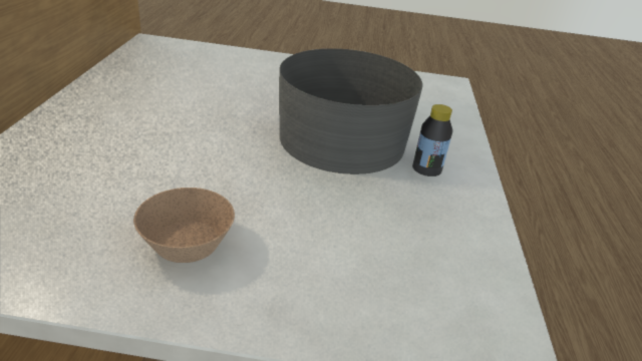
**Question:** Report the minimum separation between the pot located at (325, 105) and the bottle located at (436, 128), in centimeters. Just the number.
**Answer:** 1.7

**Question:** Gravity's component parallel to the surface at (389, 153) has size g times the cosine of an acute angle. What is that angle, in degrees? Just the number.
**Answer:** 4

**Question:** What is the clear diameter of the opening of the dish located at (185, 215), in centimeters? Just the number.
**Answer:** 10.9

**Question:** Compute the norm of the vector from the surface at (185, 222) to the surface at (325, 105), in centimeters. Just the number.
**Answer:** 24.7

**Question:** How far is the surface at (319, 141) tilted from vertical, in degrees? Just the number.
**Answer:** 3

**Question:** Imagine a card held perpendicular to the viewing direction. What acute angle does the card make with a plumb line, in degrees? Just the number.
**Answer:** 34

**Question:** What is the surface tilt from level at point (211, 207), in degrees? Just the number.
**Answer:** 64

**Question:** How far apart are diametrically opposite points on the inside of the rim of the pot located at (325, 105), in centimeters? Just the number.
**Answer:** 22.1

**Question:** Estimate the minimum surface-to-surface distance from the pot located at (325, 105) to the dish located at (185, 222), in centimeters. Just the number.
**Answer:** 18.1

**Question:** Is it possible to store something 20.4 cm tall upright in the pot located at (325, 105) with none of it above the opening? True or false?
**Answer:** False.

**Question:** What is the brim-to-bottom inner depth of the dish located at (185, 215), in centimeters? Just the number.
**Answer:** 3.7

